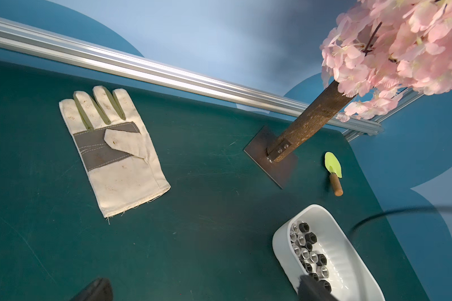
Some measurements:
Prompt: Say whether the glove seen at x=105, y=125 is less than 19 centimetres from the pincer tips. (yes/no)
Response: No.

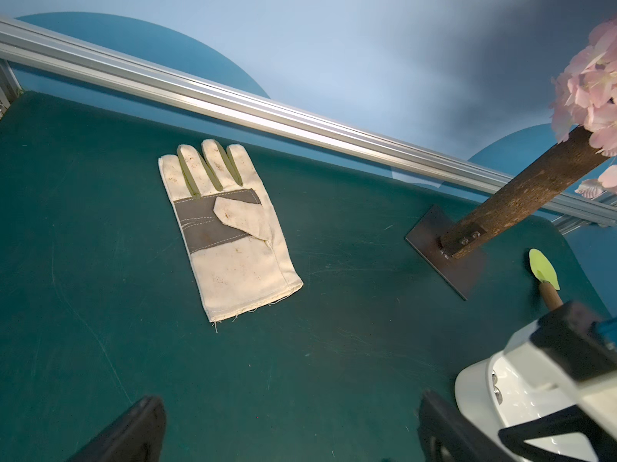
Prompt: Say whether the glove is less than 20 centimetres from the pincer tips. (yes/no)
Response: No.

